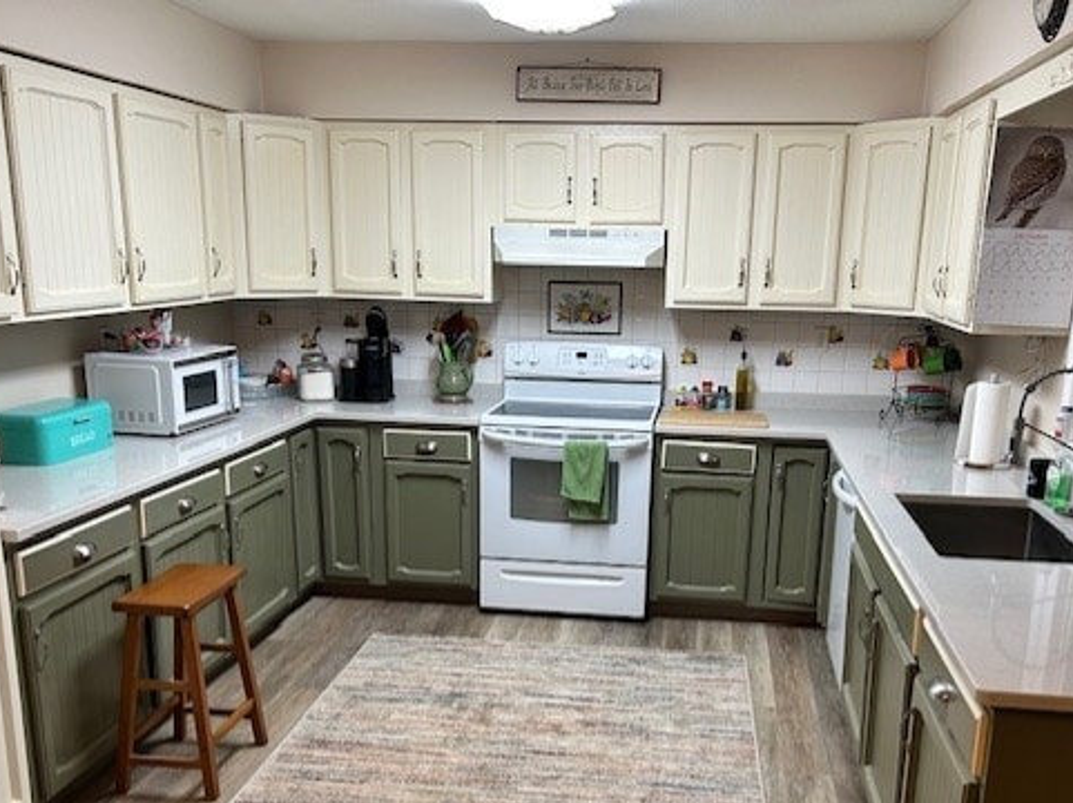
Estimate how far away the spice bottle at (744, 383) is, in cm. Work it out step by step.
Endpoints: (744, 349), (743, 411)
True span: about 28.6 cm
Span in the image = sqrt((744 - 743)^2 + (411 - 349)^2) = 62 px
Focal length: about 1030 px
Depth = focal length * true span / span in the image = 1030 * 28.6 / 62 = 475.1 cm
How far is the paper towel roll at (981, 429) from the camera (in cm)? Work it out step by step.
Endpoints: (992, 379), (979, 468)
True span: about 29.8 cm
Span in the image = sqrt((992 - 979)^2 + (468 - 379)^2) = 90 px
Depth = focal length * true span / span in the image = 1030 * 29.8 / 90 = 341.0 cm
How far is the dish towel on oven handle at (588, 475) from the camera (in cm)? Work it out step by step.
Endpoints: (585, 439), (584, 521)
True span: about 34.1 cm
Span in the image = sqrt((585 - 584)^2 + (521 - 439)^2) = 82 px
Depth = focal length * true span / span in the image = 1030 * 34.1 / 82 = 428.3 cm
